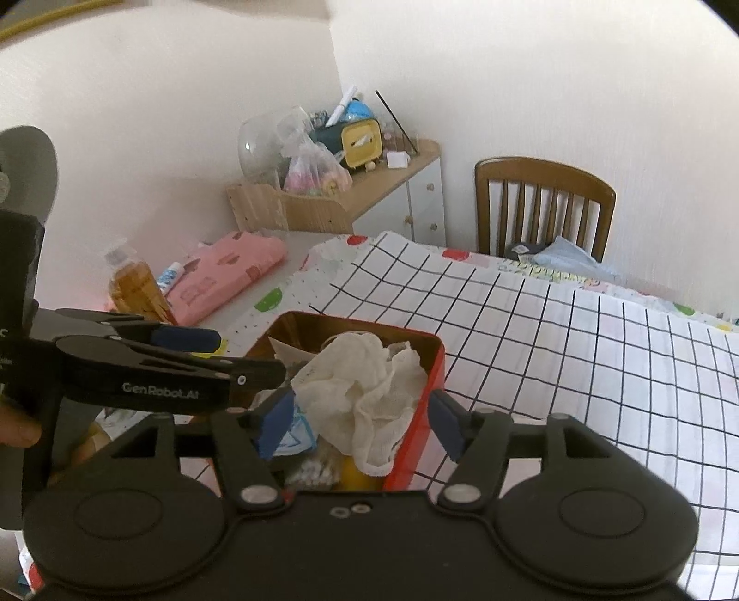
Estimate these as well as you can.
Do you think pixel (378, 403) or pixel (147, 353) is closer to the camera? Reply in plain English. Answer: Comparing pixel (378, 403) and pixel (147, 353), the smaller distance from the camera belongs to pixel (147, 353).
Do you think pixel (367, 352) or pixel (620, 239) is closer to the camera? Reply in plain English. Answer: Comparing pixel (367, 352) and pixel (620, 239), the smaller distance from the camera belongs to pixel (367, 352).
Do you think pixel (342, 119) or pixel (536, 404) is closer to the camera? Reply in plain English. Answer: Comparing pixel (342, 119) and pixel (536, 404), the smaller distance from the camera belongs to pixel (536, 404).
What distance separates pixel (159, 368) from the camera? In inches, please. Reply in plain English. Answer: Pixel (159, 368) has a depth from the camera of 5.0 inches.
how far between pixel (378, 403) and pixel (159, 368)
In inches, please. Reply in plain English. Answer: Straight-line distance, pixel (378, 403) to pixel (159, 368): 6.0 inches.
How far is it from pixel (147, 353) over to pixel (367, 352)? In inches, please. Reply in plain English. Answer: The vector from pixel (147, 353) to pixel (367, 352) has a length of 5.8 inches.
